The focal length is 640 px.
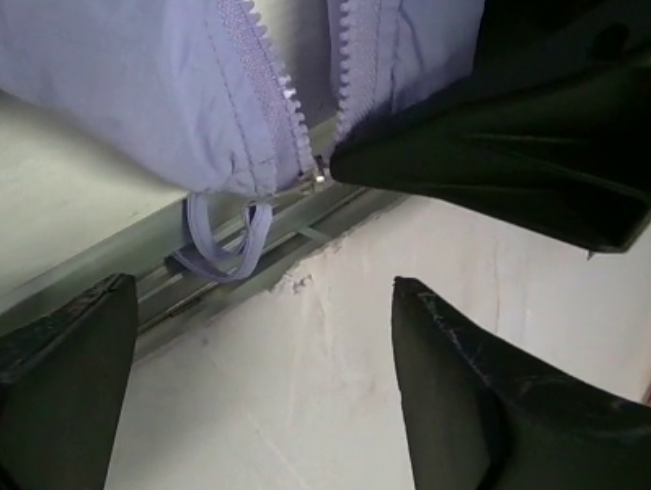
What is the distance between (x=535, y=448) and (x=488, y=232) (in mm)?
243

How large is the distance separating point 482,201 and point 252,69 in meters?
0.072

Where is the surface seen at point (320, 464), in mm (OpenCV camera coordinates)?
(-2, 93, 277)

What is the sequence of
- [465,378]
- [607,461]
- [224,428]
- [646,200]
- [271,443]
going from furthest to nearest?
1. [271,443]
2. [224,428]
3. [646,200]
4. [465,378]
5. [607,461]

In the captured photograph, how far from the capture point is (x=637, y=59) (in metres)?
0.123

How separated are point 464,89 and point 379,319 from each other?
0.433ft

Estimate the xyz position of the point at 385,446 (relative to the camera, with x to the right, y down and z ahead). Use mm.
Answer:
(28, 96, 312)

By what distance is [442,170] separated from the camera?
0.172m

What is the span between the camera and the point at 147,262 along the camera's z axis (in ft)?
0.598

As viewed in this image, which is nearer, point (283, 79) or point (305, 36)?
point (283, 79)

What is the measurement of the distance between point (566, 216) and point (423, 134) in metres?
0.048

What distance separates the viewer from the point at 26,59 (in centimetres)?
10.9

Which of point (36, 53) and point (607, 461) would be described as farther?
point (36, 53)

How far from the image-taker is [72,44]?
0.110 m

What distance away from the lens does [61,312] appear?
0.114 m

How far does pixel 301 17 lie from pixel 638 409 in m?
0.145

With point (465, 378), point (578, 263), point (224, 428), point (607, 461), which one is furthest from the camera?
point (578, 263)

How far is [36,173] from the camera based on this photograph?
0.488 ft

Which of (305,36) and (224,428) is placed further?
(224,428)

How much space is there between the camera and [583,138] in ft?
0.514

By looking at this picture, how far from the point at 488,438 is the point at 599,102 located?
0.093 meters

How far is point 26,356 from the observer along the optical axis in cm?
9.2

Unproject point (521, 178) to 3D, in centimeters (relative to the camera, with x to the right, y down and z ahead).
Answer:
(5.2, -1.8, 17.4)
